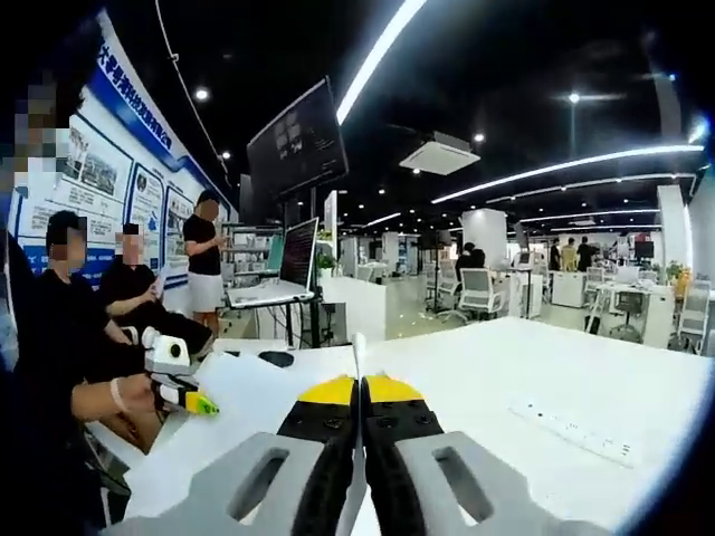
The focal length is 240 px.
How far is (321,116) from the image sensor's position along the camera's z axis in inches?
24.59

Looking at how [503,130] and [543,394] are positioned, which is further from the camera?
[503,130]

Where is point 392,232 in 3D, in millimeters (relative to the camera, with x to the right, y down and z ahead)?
(747, -848, 5083)

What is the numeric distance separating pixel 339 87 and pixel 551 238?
18.966 ft

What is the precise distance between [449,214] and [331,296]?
163.74 inches

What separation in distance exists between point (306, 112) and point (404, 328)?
308.8 centimetres

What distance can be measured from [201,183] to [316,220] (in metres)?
3.56

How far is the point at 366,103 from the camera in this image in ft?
7.45

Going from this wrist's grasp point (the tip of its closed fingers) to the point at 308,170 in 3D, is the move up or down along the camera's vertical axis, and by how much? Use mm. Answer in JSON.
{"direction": "up", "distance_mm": 398}

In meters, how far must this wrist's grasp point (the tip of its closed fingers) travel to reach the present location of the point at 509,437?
0.31

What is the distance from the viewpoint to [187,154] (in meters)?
2.27

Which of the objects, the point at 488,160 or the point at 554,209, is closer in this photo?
the point at 488,160

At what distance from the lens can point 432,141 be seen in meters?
2.60

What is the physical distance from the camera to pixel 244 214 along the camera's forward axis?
139.7cm

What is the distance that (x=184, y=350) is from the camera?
11.76 inches

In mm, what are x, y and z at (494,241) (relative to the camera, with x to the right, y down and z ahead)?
(3391, -742, 5153)

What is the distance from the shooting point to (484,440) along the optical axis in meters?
0.24

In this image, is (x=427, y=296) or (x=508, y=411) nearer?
(x=508, y=411)

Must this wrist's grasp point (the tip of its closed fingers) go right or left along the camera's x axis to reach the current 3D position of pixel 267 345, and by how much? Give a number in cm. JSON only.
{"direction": "left", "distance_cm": 27.9}

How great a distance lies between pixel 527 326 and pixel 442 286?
3.04 meters

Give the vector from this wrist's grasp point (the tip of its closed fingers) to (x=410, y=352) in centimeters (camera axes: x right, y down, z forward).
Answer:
(13.5, 17.3, 49.8)

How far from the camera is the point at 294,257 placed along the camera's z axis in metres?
0.86

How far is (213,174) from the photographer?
3485mm

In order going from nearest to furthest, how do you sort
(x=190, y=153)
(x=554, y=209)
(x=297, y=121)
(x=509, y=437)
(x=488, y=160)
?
(x=509, y=437), (x=297, y=121), (x=190, y=153), (x=488, y=160), (x=554, y=209)

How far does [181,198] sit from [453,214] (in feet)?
17.80

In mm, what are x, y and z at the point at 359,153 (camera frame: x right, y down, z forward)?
(8, -1950, 3543)

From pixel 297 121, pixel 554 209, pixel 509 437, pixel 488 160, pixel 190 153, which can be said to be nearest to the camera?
pixel 509 437
